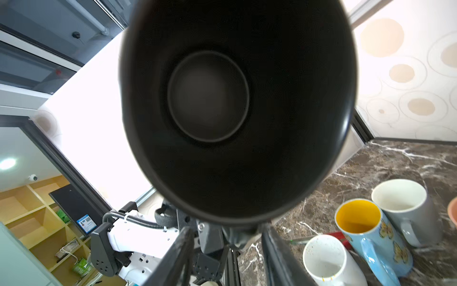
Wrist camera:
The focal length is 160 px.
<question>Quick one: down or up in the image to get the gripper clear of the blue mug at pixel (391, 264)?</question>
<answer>up</answer>
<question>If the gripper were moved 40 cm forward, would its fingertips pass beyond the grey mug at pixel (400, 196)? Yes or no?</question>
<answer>yes</answer>
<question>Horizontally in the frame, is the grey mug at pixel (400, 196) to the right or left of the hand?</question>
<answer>right</answer>
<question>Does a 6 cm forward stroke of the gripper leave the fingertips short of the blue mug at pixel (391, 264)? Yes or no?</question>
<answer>yes</answer>
